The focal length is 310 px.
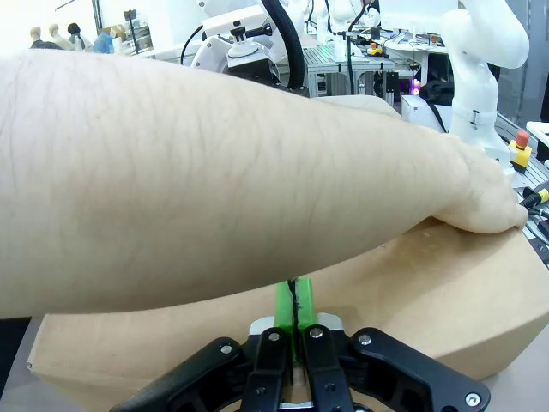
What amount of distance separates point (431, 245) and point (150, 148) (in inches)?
7.32

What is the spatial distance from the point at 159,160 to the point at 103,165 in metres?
0.016

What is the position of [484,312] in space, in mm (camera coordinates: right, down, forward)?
(123, 60, 145)

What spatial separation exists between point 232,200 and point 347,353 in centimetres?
6.4

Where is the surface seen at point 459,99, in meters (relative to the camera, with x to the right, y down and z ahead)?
(0.415, -0.246, 0.576)

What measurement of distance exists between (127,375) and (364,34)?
291.5cm

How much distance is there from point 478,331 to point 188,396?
151mm

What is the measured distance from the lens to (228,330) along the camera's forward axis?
0.148 m

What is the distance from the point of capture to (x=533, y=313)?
0.134m

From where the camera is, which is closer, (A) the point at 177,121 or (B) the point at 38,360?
(A) the point at 177,121

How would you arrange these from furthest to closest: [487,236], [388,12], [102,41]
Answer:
[102,41], [388,12], [487,236]

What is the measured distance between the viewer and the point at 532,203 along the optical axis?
1.665 feet

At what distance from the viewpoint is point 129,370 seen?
0.130m

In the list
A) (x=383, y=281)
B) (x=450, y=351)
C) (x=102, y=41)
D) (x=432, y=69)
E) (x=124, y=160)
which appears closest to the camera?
(x=124, y=160)

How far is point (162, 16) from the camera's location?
2.814 metres

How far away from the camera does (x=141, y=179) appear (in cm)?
7.9

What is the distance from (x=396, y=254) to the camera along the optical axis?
192mm

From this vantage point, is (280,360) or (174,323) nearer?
(280,360)

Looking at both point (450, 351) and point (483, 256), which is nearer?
point (450, 351)

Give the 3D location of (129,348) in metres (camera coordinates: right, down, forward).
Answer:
(-0.075, 0.073, 0.139)

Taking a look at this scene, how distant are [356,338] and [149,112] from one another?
0.099 meters

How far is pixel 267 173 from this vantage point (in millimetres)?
98

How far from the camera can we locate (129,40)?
367.3cm
